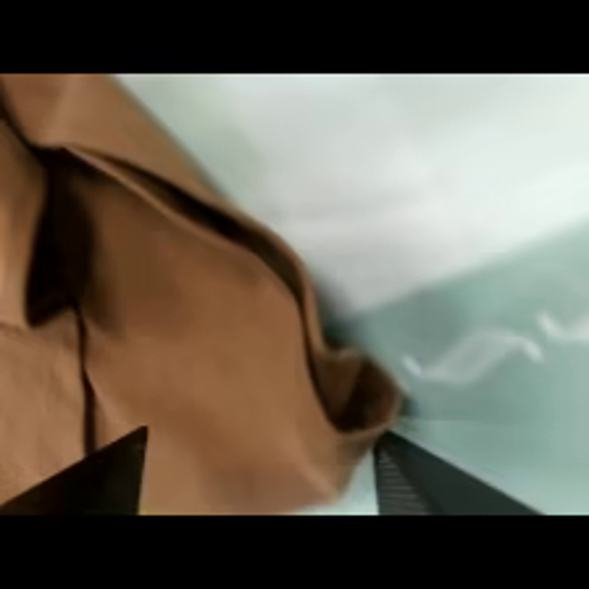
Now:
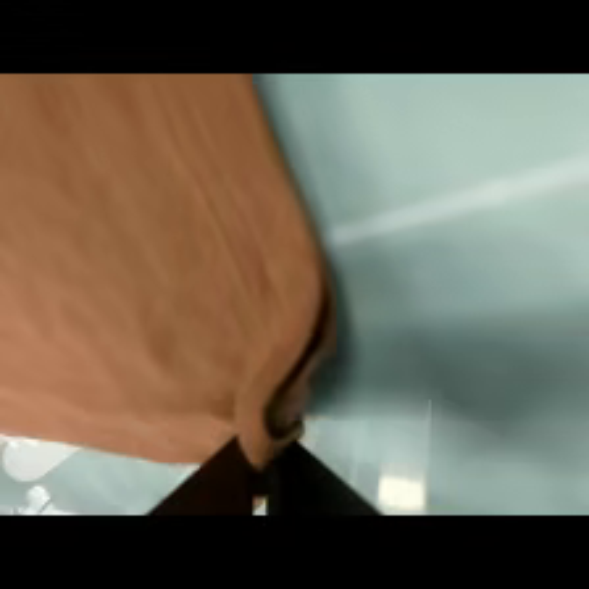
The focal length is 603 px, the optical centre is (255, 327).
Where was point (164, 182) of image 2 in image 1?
out of view
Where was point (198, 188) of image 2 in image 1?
out of view
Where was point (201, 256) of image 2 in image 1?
out of view
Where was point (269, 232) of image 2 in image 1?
out of view
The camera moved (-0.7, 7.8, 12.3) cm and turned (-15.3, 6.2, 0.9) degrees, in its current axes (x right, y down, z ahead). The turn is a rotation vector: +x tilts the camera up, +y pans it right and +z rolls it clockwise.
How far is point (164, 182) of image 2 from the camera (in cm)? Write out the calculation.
Match in image 1: out of view, so can't triangulate
Depth ≈ 15.4 cm
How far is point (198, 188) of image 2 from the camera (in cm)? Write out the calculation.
Match in image 1: out of view, so can't triangulate
Depth ≈ 14.9 cm
